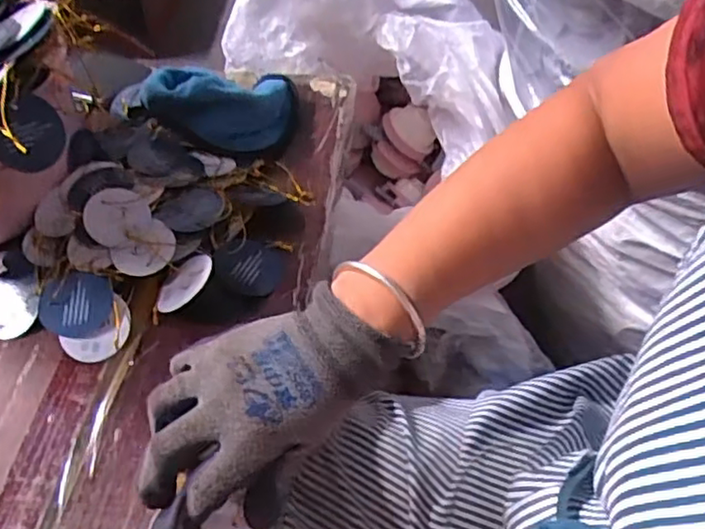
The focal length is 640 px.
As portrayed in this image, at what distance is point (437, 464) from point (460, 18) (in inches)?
21.96

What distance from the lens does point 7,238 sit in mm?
513

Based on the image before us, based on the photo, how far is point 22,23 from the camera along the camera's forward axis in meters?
0.423

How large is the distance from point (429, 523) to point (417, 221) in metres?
0.214

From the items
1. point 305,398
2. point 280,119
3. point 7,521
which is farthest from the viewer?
point 280,119

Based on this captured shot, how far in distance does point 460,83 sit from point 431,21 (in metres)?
0.095

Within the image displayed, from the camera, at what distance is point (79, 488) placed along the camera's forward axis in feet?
1.277

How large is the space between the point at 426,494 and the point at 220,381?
0.617ft

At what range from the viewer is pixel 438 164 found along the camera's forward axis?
0.904 m

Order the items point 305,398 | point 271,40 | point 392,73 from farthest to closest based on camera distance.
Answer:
point 392,73
point 271,40
point 305,398

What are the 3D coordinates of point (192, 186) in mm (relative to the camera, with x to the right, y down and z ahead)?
(-133, -65, 526)

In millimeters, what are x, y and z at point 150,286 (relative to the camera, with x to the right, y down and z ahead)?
(-153, 17, 481)

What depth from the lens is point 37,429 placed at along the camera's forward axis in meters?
0.412

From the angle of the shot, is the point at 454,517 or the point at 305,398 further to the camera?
the point at 454,517

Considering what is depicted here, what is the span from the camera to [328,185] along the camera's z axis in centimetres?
57.1

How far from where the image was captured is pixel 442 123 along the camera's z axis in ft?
2.680

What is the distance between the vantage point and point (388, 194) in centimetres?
90.4

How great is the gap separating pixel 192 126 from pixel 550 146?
1.072 feet

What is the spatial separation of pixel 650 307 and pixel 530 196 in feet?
1.440

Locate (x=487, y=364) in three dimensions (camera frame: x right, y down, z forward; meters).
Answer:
(0.160, 0.119, 0.775)

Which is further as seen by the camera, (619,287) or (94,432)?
(619,287)

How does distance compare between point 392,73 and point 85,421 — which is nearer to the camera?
point 85,421

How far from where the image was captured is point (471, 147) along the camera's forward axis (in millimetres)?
779
